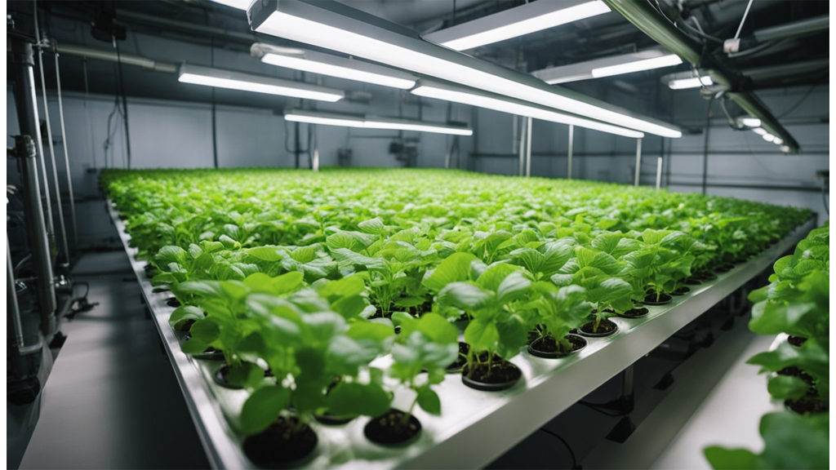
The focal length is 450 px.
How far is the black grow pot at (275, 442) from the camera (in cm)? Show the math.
Opposite edges: (252, 462), (311, 426)
True size ≈ 8.8 cm
Size in the image = √((311 - 252)² + (462 - 426)²) = 69 px
Depth = focal length × true size / size in the image = 450 × 8.8 / 69 = 57.4 cm
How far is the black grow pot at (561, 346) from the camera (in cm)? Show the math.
Opposite edges: (527, 349), (587, 344)
True size ≈ 11.8 cm
Size in the image = √((587 - 527)² + (349 - 344)²) = 60 px
Depth = focal length × true size / size in the image = 450 × 11.8 / 60 = 88.5 cm
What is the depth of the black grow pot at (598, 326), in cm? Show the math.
Opposite edges: (577, 332), (618, 325)
True size ≈ 9.1 cm
Size in the image = √((618 - 577)² + (332 - 325)²) = 42 px
Depth = focal length × true size / size in the image = 450 × 9.1 / 42 = 97.5 cm
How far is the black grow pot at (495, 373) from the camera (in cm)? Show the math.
Opposite edges: (461, 375), (522, 375)
True size ≈ 10.2 cm
Size in the image = 522 - 461 = 61 px
Depth = focal length × true size / size in the image = 450 × 10.2 / 61 = 75.2 cm
